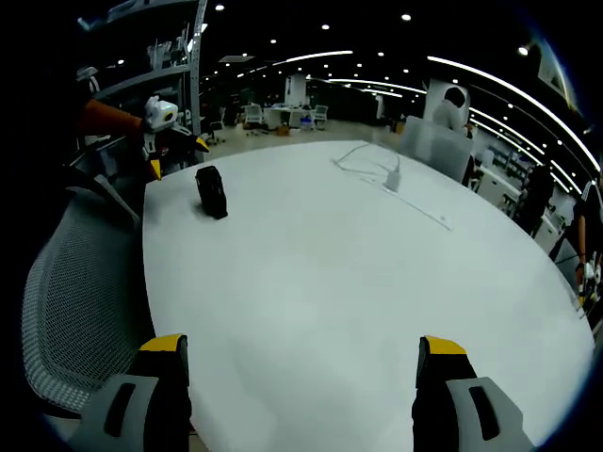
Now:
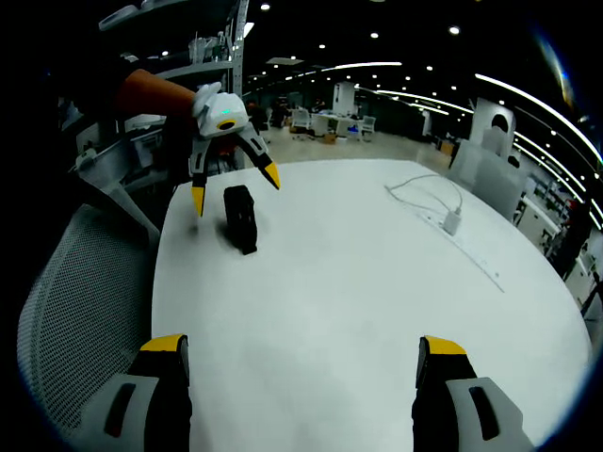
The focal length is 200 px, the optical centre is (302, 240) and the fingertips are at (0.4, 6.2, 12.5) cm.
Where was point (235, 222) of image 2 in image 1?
[208, 194]
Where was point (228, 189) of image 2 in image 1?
[200, 170]
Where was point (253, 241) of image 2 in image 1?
[224, 208]
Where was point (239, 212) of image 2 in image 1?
[212, 184]
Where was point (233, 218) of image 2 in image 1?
[205, 192]
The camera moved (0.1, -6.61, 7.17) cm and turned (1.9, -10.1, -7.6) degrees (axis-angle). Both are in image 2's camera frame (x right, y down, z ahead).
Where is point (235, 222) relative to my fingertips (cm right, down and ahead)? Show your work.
Same point in image 1: (208, 194)
Lens distortion: too large to triangulate
Estimated depth ≈ 29.6 cm
Right of the camera ≈ -10.5 cm
Down from the camera ≈ -2.8 cm
From the fingertips = (right, down, depth) - fingertips = (-10.5, -2.8, 29.6) - (0.4, 6.2, 12.5) = (-10.9, -9.0, 17.1) cm
Between the fingers? no
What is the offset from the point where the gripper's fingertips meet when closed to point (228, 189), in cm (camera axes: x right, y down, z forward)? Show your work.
Same point in image 1: (200, 170)
Lens distortion: too large to triangulate
Estimated depth ≈ 31.0 cm
Right of the camera ≈ -12.4 cm
Down from the camera ≈ -8.6 cm
From the fingertips = (right, down, depth) - fingertips = (-12.4, -8.6, 31.0) - (0.4, 6.2, 12.5) = (-12.8, -14.8, 18.5) cm
Between the fingers? no
